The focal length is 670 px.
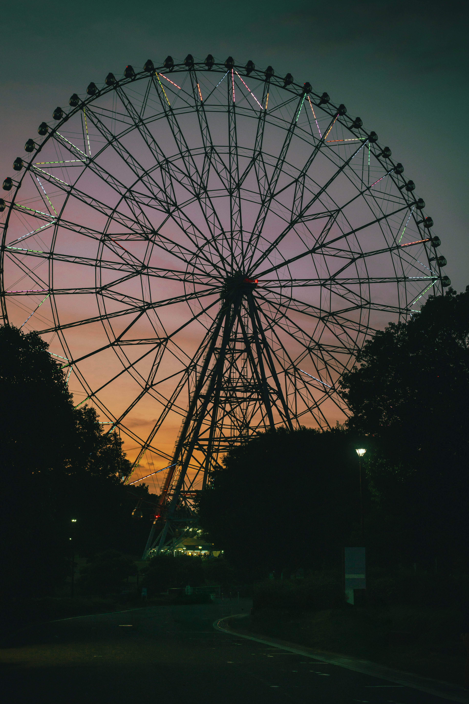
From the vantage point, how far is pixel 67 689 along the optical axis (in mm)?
10961

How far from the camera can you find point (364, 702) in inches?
384

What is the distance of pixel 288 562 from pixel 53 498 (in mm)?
19431

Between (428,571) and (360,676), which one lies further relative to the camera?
(428,571)

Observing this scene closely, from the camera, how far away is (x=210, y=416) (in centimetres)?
3697

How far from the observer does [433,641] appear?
15.6m

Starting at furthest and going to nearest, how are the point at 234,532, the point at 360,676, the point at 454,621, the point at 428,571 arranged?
the point at 234,532 > the point at 428,571 > the point at 454,621 > the point at 360,676

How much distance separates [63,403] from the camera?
1089 inches

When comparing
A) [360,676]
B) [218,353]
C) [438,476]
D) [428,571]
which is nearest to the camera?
[360,676]

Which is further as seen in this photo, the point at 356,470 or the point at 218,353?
the point at 356,470

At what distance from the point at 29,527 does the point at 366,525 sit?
20.0 metres

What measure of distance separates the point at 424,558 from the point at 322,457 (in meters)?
20.1

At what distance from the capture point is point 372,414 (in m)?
23.0

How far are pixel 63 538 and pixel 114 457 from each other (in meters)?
5.84

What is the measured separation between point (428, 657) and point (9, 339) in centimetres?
2036

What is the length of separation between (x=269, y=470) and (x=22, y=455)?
81.2 feet

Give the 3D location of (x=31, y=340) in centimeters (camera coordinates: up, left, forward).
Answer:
(50, 877, 2914)

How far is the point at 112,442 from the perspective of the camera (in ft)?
146

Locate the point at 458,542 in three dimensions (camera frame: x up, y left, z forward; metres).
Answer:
(-6.36, -7.46, 22.44)

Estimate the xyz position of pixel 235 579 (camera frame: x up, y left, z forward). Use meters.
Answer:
(-21.33, -0.12, 63.03)

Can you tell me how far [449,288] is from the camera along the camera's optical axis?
24391 millimetres

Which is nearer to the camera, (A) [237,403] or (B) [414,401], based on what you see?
(B) [414,401]

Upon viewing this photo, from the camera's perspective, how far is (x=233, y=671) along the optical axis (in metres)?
13.4
